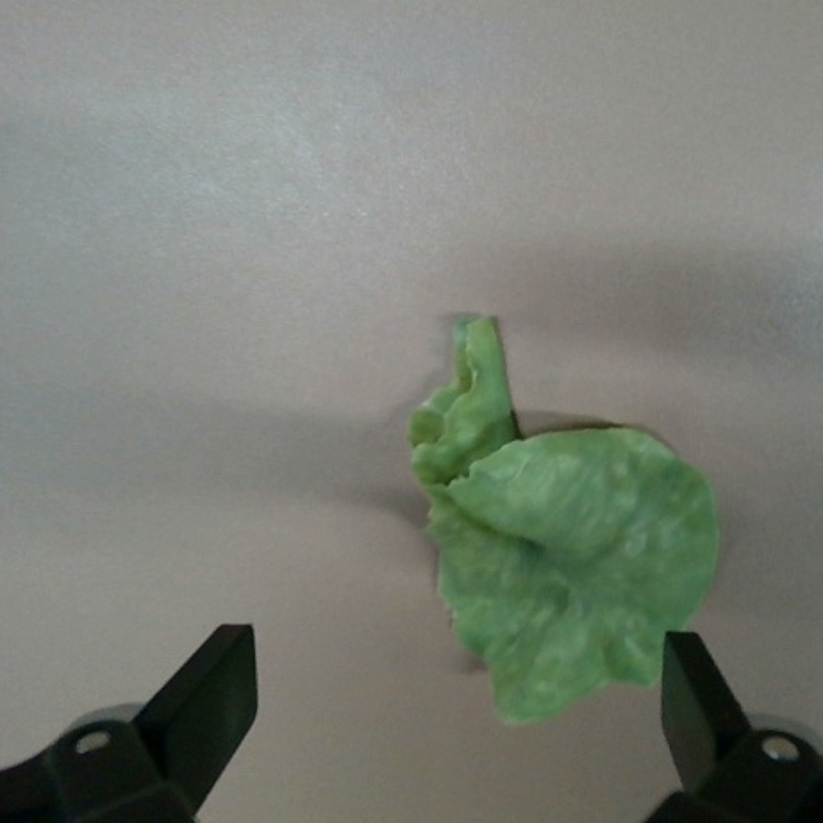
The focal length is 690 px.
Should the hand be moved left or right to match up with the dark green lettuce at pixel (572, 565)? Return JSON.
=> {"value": "right"}
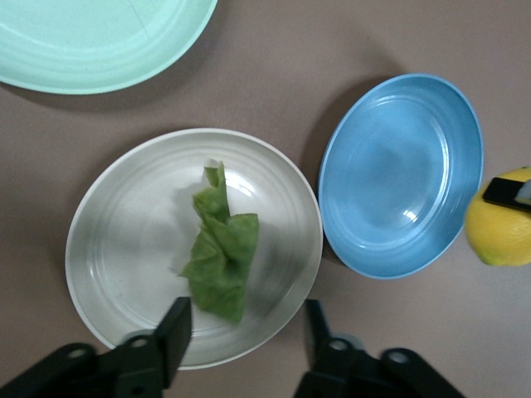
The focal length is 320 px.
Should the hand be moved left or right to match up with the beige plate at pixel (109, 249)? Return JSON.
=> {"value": "left"}
